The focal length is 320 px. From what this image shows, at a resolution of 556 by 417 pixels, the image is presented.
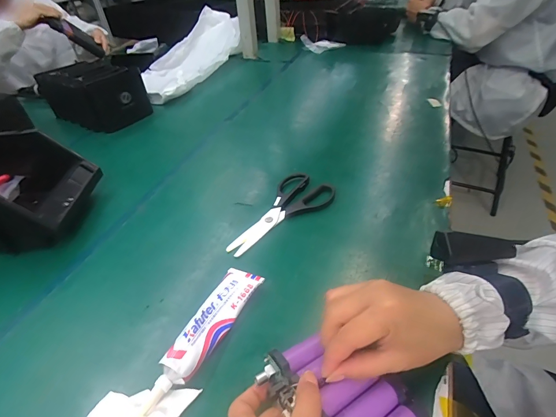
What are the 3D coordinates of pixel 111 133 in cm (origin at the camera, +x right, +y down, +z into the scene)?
(-37.4, -16.9, 72.0)

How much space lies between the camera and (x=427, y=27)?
3.803 ft

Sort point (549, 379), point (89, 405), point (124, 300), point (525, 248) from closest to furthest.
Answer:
point (89, 405)
point (525, 248)
point (124, 300)
point (549, 379)

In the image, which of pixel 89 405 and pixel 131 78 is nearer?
pixel 89 405

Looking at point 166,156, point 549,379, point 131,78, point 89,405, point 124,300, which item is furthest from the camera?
point 131,78

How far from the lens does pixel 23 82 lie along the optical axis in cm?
104.8

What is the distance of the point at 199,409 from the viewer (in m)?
0.287

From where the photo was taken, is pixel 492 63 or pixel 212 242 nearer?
pixel 212 242

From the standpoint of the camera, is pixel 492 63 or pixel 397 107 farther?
pixel 492 63

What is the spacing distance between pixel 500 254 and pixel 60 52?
4.780 feet

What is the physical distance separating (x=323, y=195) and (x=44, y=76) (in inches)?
27.64

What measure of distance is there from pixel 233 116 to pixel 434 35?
83.2cm

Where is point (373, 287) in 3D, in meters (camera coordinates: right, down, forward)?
(0.080, 0.066, 0.268)

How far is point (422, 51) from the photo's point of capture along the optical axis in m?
1.019

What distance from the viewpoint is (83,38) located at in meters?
1.025

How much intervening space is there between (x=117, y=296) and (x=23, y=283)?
0.463 ft

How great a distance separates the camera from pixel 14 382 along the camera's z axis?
0.322 m

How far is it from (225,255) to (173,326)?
0.356ft

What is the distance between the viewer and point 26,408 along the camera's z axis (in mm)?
303

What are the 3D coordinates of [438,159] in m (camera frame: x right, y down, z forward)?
(0.274, -0.084, 0.547)

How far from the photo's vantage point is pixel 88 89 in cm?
67.1

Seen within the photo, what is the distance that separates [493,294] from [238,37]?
3.293 feet

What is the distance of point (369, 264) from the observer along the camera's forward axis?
0.394 m
